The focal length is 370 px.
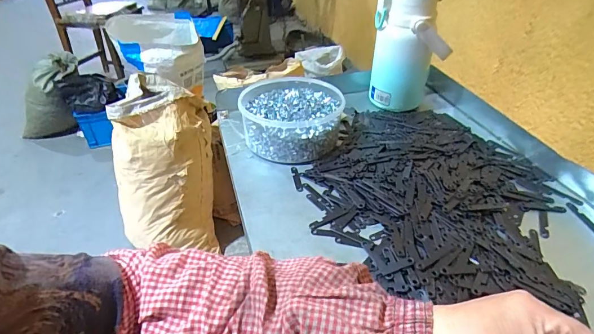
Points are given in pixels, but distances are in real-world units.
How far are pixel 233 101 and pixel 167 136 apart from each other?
0.600 meters

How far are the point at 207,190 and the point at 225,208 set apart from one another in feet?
0.825

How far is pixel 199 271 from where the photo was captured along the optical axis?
282 millimetres

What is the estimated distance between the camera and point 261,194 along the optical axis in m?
0.462

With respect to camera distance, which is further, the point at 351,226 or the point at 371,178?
the point at 371,178

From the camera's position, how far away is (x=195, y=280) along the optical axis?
0.275m

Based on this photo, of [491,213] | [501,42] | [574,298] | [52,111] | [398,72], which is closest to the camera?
[574,298]

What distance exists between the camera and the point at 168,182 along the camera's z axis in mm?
1199

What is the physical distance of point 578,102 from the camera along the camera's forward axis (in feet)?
4.147

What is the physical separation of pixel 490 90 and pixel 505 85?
18.1 centimetres

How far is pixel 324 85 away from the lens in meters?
0.597

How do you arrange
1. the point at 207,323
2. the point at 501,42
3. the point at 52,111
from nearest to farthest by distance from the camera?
the point at 207,323 → the point at 501,42 → the point at 52,111

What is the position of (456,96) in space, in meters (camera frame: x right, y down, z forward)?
(0.280, -0.123, 0.664)

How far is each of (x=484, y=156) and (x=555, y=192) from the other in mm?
93

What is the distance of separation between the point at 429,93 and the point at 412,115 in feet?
0.306

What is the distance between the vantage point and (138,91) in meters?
1.325

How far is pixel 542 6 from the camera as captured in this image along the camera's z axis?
1.293m

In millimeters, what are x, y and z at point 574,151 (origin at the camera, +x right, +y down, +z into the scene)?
(893, -50, 1220)

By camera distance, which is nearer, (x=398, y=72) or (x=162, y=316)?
(x=162, y=316)

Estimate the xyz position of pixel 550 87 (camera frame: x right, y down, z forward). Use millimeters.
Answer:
(879, -277, 1314)

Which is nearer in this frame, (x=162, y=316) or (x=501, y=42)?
(x=162, y=316)

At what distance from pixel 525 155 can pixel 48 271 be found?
563 mm

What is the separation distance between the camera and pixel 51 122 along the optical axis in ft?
6.441
